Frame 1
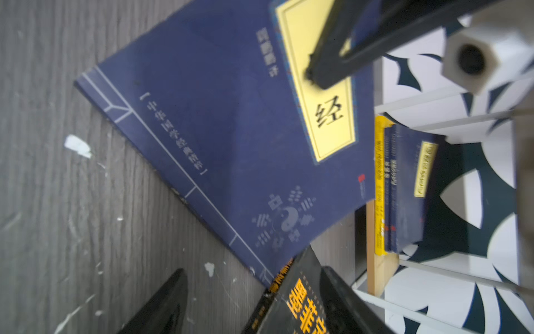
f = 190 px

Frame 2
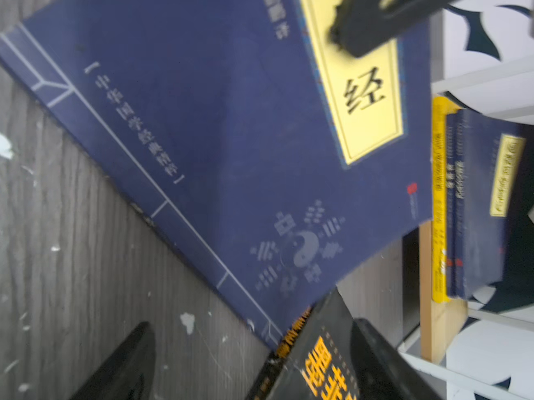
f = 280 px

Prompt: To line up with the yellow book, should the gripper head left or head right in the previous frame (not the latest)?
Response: Right.

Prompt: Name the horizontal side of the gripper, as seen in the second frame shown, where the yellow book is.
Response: Right.

